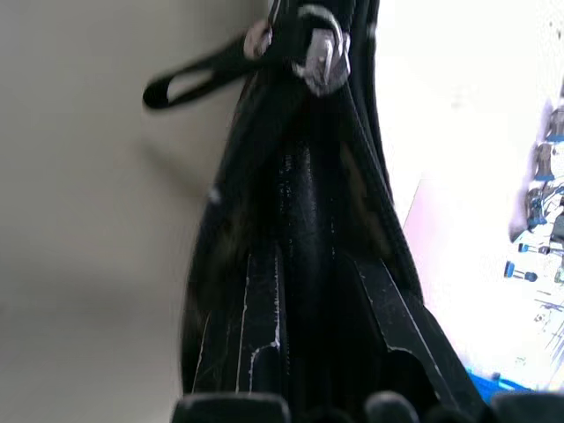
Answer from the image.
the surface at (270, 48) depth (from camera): 75 mm
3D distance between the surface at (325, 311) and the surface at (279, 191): 30 mm
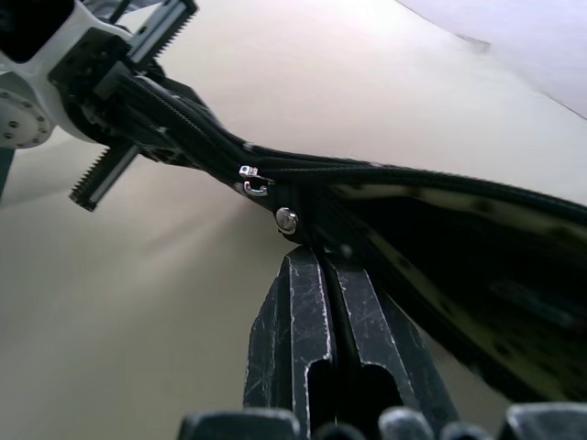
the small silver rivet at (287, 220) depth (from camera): 95 mm
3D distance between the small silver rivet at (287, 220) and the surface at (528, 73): 246 mm
